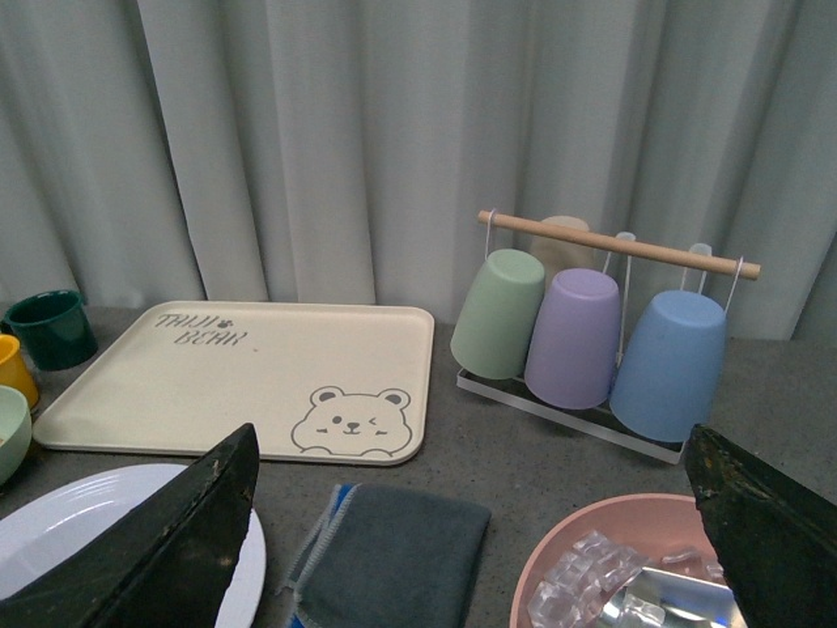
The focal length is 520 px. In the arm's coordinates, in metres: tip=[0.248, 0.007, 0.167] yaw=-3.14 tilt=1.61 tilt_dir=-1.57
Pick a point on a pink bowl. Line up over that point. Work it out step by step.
Pink bowl: pixel (576, 517)
Where the gripper would land: below the image
Offset right in the image ~ 0.078 m
Offset up in the image ~ 0.137 m
Image right, in the arm's axes = (cos(yaw), sin(yaw)) = (cos(-3.14), sin(-3.14)) = (-1.000, -0.002)
Image up, in the arm's axes = (-sin(yaw), cos(yaw)) = (0.002, -1.000)
Move = offset right * image right + offset up * image up = 0.078 * (-1.000, -0.002) + 0.137 * (0.002, -1.000) = (-0.078, -0.137) m
New position = tip + move = (0.248, 0.007) + (-0.078, -0.137) = (0.170, -0.130) m
Distance to move = sqrt((-0.078)**2 + (-0.137)**2) = 0.158 m
Lined up before the move (within 0.02 m)? 0.158 >= 0.02, so no
